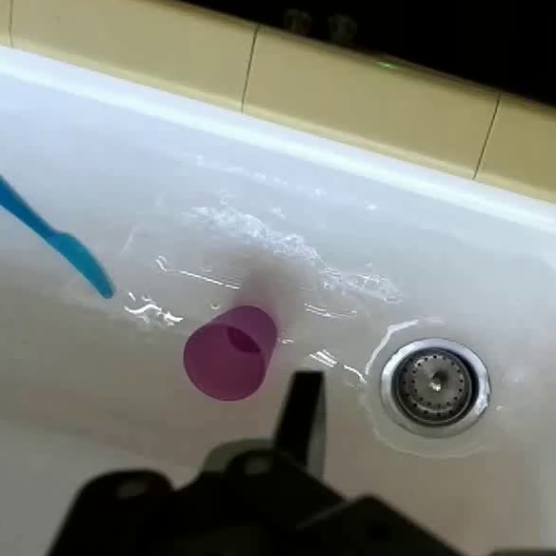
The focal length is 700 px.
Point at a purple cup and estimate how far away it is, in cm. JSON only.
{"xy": [230, 346], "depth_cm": 67.7}
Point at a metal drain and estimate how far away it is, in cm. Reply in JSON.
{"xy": [433, 376], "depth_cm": 71.9}
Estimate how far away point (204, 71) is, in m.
0.44
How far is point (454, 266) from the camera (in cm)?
66.4
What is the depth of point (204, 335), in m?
0.67
